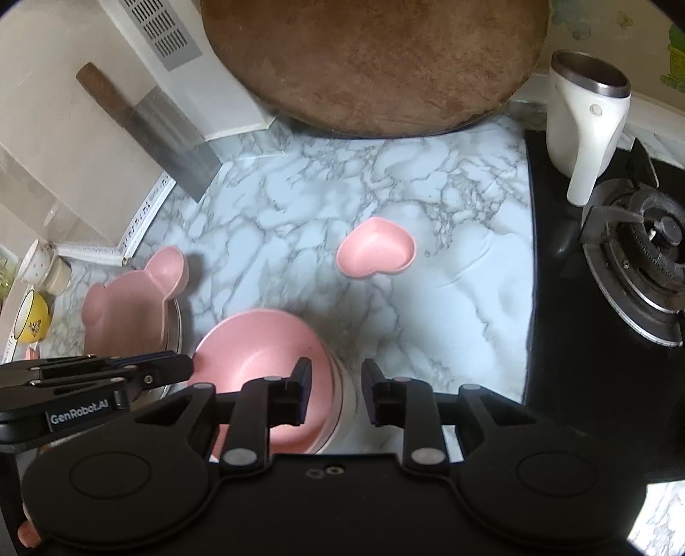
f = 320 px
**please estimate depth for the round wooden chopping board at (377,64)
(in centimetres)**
29.3 centimetres

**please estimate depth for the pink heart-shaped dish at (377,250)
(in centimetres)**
32.1 centimetres

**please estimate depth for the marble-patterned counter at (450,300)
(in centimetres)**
27.7 centimetres

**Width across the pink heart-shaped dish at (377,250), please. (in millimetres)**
77 millimetres

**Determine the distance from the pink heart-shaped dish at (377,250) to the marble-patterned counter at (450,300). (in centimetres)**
9.0 centimetres

